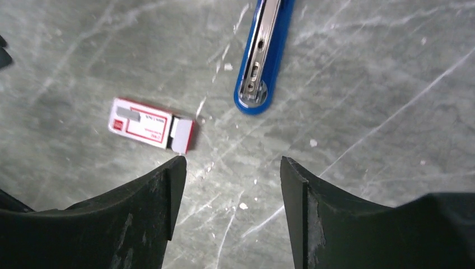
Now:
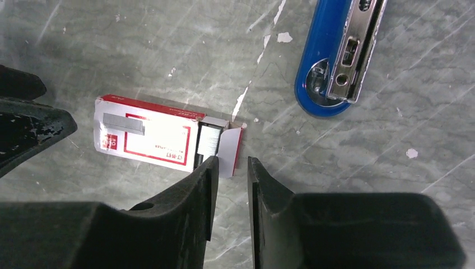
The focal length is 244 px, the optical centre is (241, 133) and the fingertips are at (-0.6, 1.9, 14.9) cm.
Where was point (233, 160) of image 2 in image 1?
[187, 141]
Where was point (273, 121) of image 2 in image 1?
[221, 118]
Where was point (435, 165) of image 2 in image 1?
[329, 151]
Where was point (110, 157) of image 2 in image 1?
[117, 140]
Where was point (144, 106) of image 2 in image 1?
[141, 104]
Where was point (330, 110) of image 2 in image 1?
[255, 110]
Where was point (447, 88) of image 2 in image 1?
[329, 99]
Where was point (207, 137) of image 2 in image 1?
[177, 125]
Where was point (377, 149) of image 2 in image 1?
[290, 140]
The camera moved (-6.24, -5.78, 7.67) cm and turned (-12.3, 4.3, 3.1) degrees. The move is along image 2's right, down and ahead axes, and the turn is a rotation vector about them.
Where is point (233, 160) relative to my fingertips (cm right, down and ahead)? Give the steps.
Same point in image 1: (187, 141)
Lens distortion: small
Without the rotation = (187, 141) rotated by (12.3, -4.3, -3.1) degrees = (165, 91)
Disparity in y = 91 - 160 = -69 px
Pixels from centre = 91 - 133 = -42 px
Depth = (focal length × move down - pixels from centre × move ahead) / disparity = (244 × (-5.78) - (-42) × 7.67) / (-69) = (-1410.32 - (-322.14)) / (-69) = -1088.18 / (-69) = 15.8 cm
Right of the camera = (x - centre x) × depth / focal length = (233 - 241) × 15.8 / 244 = -0.5 cm
Down from the camera = (y - centre y) × depth / focal length = (160 - 133) × 15.8 / 244 = 1.7 cm
Offset = (right, down, depth) - fingertips = (-0.5, 1.7, 15.8) - (-0.6, 1.9, 14.9) = (0.1, -0.2, 0.9) cm
Between the fingers? maybe
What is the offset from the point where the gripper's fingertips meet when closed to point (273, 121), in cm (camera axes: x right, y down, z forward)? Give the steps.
Same point in image 1: (221, 118)
Lens distortion: small
Without the rotation = (221, 118) rotated by (12.3, -4.3, -3.1) degrees = (199, 65)
Disparity in x = 199 - 273 = -74 px
Pixels from centre = 199 - 241 = -42 px
Depth = (focal length × move right - pixels from centre × move ahead) / disparity = (244 × (-6.24) - (-42) × 7.67) / (-74) = (-1522.56 - (-322.14)) / (-74) = -1200.42 / (-74) = 16.2 cm
Right of the camera = (x - centre x) × depth / focal length = (273 - 241) × 16.2 / 244 = 2.1 cm
Down from the camera = (y - centre y) × depth / focal length = (121 - 133) × 16.2 / 244 = -0.8 cm
Offset = (right, down, depth) - fingertips = (2.1, -0.8, 16.2) - (-0.6, 1.9, 14.9) = (2.7, -2.7, 1.3) cm
Between the fingers? no
